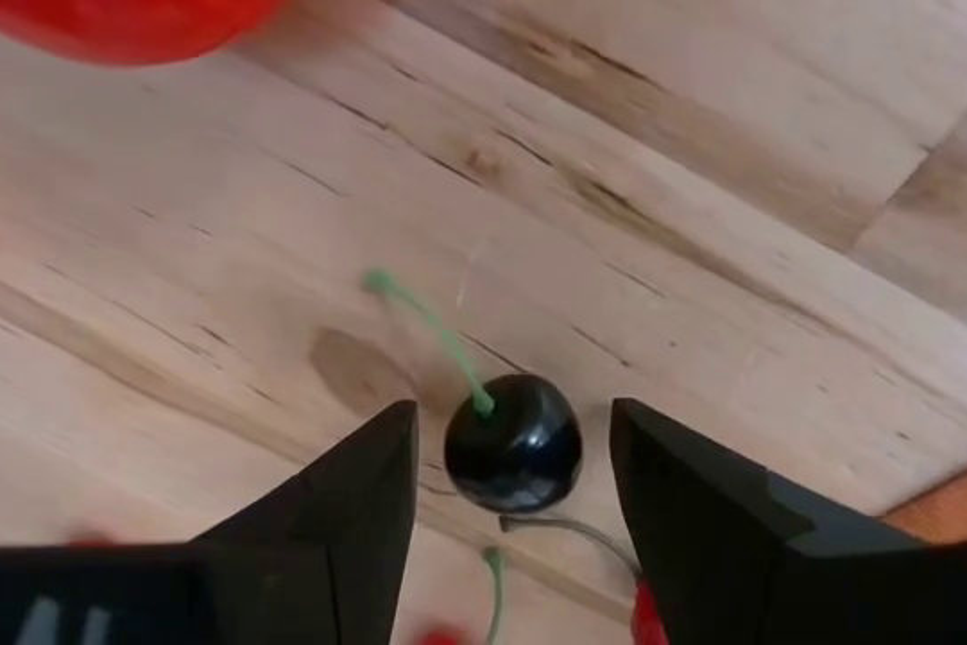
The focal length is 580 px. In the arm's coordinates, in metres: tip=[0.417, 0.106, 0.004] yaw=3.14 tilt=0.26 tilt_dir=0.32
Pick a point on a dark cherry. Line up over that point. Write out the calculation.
Dark cherry: at (513, 443)
Where the gripper would land: (524, 421)
Error right in the image: about -0.001 m
Error up in the image: about 0.000 m
Image right, in the arm's axes = (cos(yaw), sin(yaw)) = (cos(3.14), sin(3.14)) = (-1.000, 0.002)
Image up, in the arm's axes = (-sin(yaw), cos(yaw)) = (-0.002, -1.000)
Move = error right * image right + error up * image up = -0.001 * (-1.000, 0.002) + 0.000 * (-0.002, -1.000) = (0.001, 0.000) m
New position = tip + move = (0.417, 0.106) + (0.001, 0.000) = (0.418, 0.106) m
Distance to move = sqrt(0.001^2 + 0.000^2) = 0.001 m
Lined up before the move (within 0.02 m)? 0.001 < 0.02, so yes
